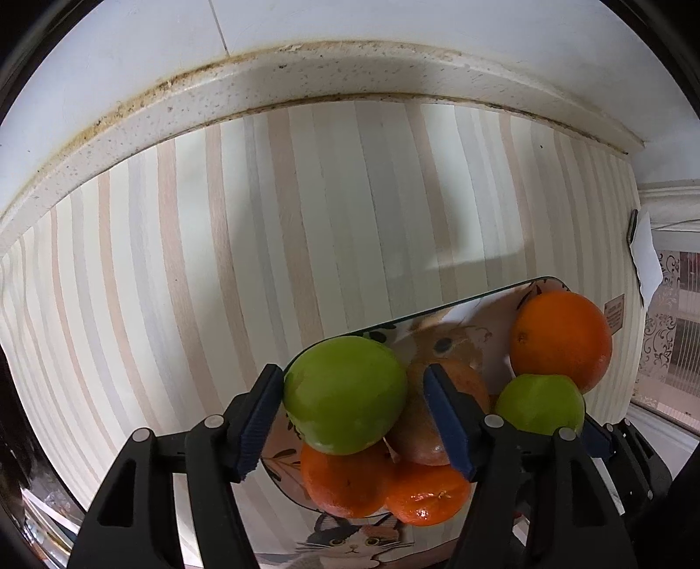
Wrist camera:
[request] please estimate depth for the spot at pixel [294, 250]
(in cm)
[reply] 15.8 cm
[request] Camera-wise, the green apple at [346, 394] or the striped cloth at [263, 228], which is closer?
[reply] the green apple
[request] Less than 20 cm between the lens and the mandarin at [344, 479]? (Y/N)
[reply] Y
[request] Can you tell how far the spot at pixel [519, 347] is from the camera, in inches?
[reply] 5.8 in
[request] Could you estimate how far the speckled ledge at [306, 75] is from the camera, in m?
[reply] 0.118 m
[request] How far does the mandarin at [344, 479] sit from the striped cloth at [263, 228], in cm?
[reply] 14.8 cm
